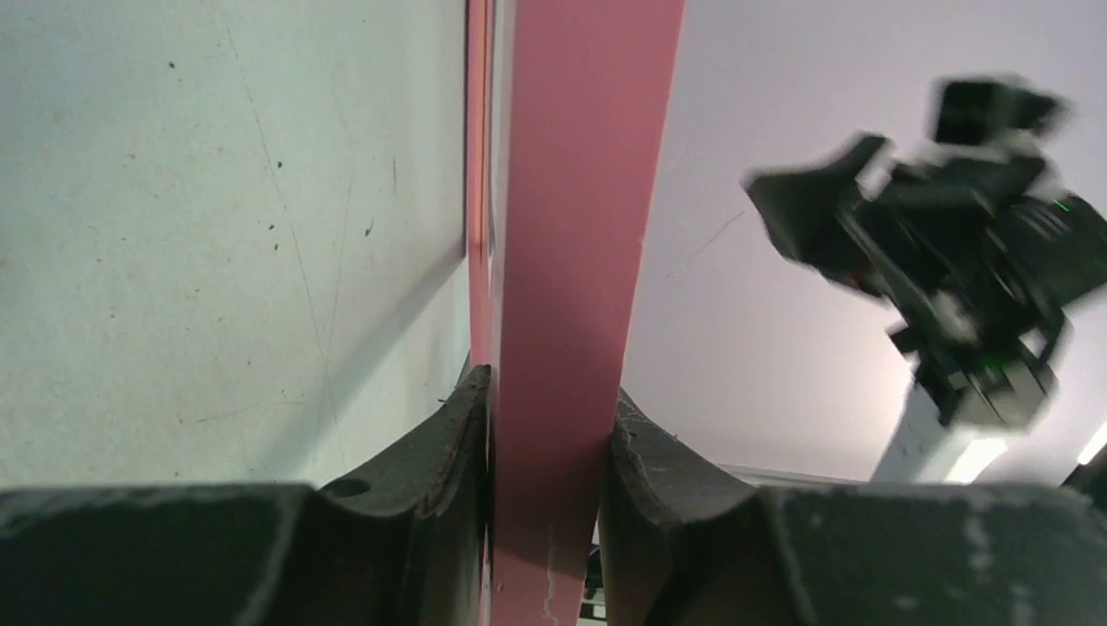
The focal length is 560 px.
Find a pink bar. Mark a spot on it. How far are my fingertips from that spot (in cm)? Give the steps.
Where the fingertips would meet: pixel (550, 382), depth ≈ 14.9 cm
Pink bar: pixel (593, 59), depth ≈ 7.1 cm
Ahead = object depth - fingertip depth = 7.1 - 14.9 = -7.8 cm
Right of the fingertips ≈ 0.6 cm
Down from the fingertips ≈ -5.1 cm
Straight-line distance = √(ahead² + right² + down²) = √((-7.8)² + 0.6² + (-5.1)²) = 9.3 cm
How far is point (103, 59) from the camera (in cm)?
12.1
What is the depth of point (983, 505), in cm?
3.4
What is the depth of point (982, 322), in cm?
36.8
